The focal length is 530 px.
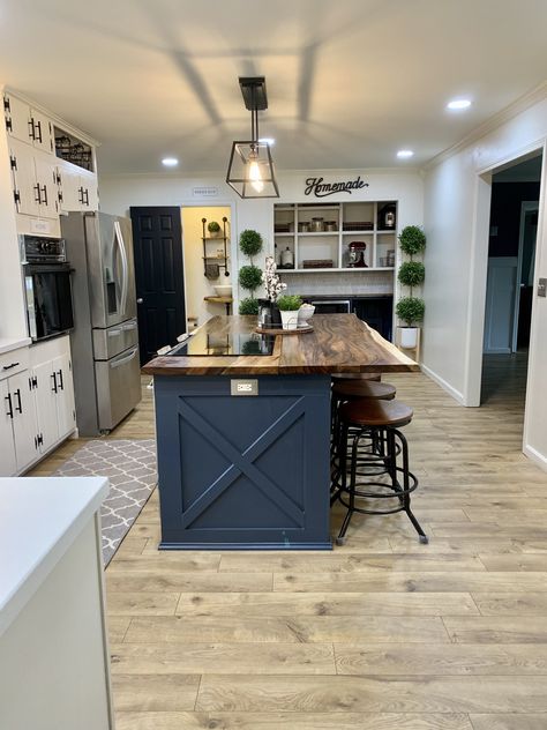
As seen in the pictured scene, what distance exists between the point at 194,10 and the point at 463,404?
4201mm

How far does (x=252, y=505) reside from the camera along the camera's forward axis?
265 cm

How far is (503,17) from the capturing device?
262 centimetres

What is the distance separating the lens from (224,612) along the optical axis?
2.20m

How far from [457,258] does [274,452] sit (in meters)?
3.92

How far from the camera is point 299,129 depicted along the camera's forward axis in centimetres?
475

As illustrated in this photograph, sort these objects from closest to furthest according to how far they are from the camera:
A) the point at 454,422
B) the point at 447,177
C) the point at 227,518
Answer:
the point at 227,518
the point at 454,422
the point at 447,177

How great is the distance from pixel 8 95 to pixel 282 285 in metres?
2.22

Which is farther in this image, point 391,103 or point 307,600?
point 391,103

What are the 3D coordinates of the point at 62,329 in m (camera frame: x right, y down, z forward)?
(-1.65, -0.28, 4.14)

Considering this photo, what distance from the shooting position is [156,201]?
7.03 metres

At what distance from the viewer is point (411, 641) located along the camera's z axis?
6.60 feet

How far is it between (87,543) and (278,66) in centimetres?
308

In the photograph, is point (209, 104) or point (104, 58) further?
point (209, 104)

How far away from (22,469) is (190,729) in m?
2.44

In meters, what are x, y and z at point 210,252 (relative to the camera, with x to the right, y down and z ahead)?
(-1.00, -1.78, 8.36)

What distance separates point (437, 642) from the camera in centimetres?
201

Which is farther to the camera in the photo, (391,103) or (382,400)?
(391,103)

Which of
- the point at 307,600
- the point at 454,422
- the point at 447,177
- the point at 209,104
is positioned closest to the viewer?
the point at 307,600

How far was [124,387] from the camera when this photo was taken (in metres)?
4.79

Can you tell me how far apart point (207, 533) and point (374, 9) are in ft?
8.77

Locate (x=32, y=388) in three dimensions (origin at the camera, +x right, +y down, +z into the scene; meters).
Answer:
(-1.69, 0.17, 3.71)

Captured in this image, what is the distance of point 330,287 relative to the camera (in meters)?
7.70
